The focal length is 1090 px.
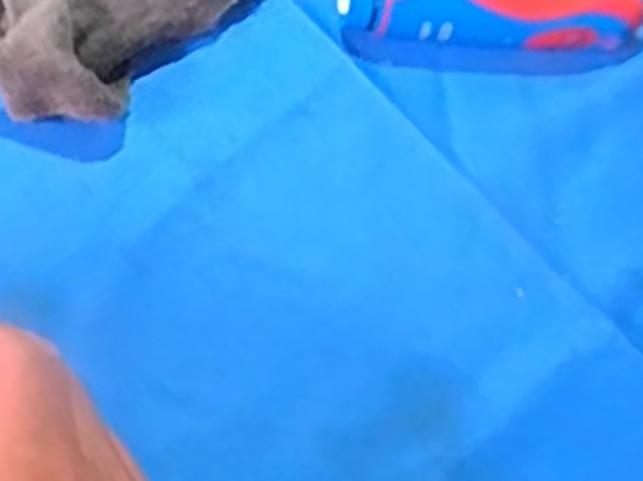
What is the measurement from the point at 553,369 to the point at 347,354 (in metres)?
0.072

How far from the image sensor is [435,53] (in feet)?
1.570

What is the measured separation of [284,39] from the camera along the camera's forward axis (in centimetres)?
47.5

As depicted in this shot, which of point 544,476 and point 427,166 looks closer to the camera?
point 544,476

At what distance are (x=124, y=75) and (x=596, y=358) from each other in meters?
0.211

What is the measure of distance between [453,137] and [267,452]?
165 mm

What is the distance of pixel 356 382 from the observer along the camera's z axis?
388mm

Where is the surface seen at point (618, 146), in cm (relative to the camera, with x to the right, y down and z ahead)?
(11.8, -3.8, 47.0)

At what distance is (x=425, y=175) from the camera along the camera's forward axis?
0.449 meters

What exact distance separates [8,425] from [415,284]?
0.603 feet

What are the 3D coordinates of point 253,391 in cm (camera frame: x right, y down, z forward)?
(-2.4, 5.2, 37.8)

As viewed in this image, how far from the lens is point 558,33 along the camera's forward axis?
487 mm

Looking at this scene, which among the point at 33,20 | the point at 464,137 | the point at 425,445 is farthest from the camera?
the point at 464,137

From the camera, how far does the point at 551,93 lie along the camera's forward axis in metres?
0.480

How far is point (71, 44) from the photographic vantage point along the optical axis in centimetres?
42.2

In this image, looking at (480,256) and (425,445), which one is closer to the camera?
(425,445)

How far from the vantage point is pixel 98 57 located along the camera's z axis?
0.438 metres

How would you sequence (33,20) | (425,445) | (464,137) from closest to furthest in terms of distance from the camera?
(425,445)
(33,20)
(464,137)

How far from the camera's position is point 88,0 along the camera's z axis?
0.442 meters

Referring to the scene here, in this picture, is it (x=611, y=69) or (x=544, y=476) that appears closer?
(x=544, y=476)

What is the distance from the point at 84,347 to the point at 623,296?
0.658 ft

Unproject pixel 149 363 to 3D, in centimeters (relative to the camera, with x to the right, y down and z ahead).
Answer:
(-5.9, 4.3, 37.5)

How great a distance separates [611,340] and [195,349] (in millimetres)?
149
